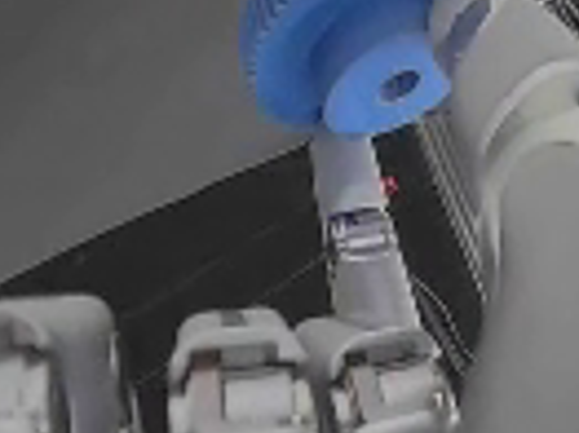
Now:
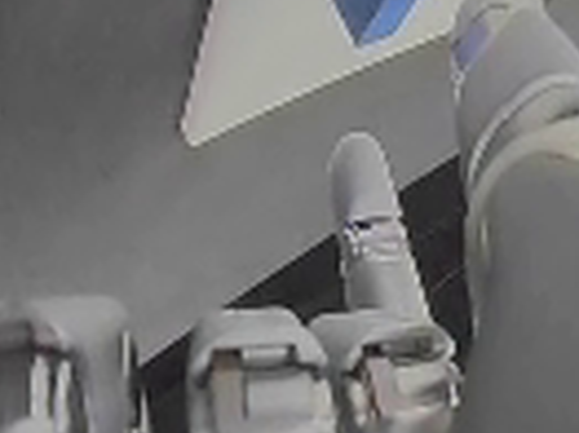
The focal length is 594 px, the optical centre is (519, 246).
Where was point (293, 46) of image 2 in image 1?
out of view
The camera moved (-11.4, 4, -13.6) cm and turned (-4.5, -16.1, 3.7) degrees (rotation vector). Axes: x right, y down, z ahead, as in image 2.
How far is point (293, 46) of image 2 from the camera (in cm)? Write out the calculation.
Same point in image 1: out of view, so can't triangulate
Depth: about 17.3 cm
